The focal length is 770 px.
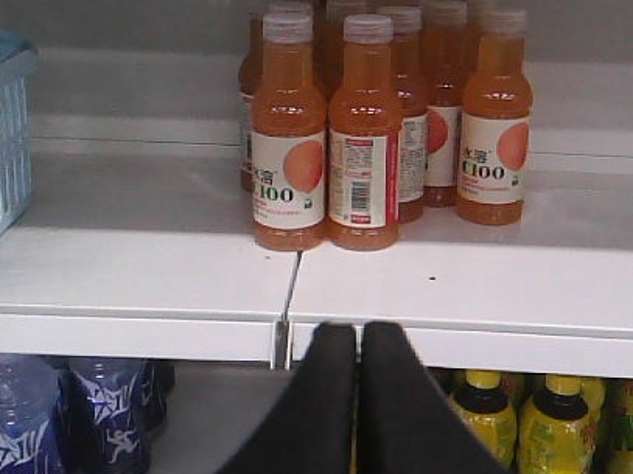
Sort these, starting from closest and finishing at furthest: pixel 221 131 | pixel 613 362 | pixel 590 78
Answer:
pixel 613 362, pixel 590 78, pixel 221 131

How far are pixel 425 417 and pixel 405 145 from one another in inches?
23.40

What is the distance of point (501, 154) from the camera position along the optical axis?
26.97 inches

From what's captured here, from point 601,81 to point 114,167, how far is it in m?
0.54

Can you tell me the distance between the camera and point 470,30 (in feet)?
2.31

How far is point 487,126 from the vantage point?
679 millimetres

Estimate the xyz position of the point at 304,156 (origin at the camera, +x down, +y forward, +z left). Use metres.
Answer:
(-0.066, 0.629, 0.011)

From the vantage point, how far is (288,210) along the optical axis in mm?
648

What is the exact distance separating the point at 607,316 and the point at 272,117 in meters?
0.30

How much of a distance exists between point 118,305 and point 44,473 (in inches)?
9.73

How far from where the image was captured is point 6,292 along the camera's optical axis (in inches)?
23.55

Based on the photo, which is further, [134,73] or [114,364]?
[134,73]

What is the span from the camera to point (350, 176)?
0.64m

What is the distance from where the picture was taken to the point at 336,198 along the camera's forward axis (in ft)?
2.14

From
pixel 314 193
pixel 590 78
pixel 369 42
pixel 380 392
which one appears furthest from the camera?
pixel 590 78

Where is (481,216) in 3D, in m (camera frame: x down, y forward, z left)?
(-0.019, 0.714, -0.154)

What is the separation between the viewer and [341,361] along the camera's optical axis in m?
0.10

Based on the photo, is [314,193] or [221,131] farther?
[221,131]

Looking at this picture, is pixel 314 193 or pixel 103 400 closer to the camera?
pixel 314 193

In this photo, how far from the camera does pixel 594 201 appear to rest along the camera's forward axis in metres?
0.77

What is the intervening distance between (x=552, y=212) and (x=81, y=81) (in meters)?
0.53

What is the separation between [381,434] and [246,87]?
0.68 meters

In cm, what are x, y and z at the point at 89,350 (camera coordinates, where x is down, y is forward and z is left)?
(8.2, 58.2, 16.5)
